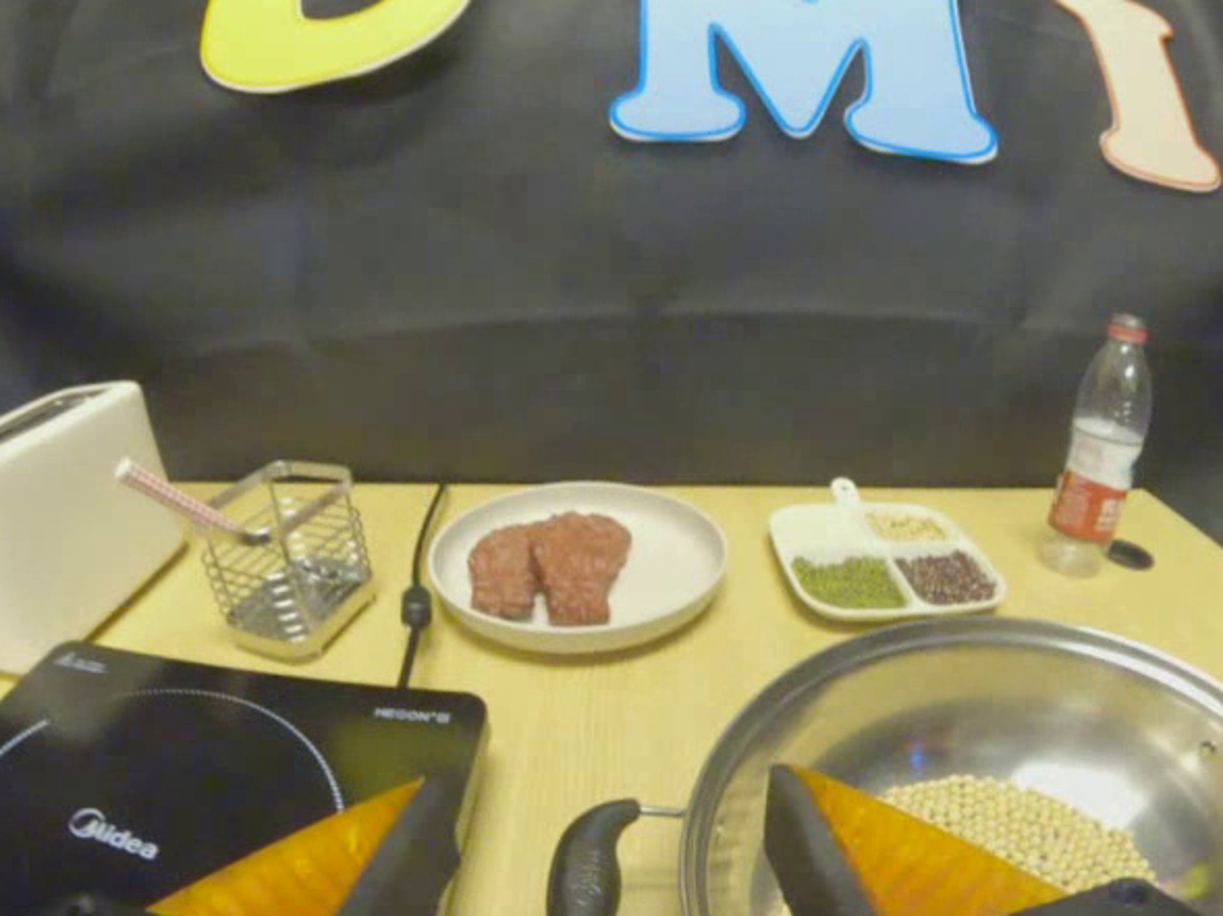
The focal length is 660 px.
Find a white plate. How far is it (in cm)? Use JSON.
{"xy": [671, 576], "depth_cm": 47.9}
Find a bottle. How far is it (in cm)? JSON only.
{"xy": [1116, 383], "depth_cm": 38.4}
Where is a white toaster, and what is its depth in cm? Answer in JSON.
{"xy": [36, 545], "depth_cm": 34.7}
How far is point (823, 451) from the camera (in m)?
0.602
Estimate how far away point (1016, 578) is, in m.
0.446
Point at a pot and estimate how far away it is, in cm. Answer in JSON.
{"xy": [1041, 705], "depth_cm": 25.9}
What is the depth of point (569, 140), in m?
0.503
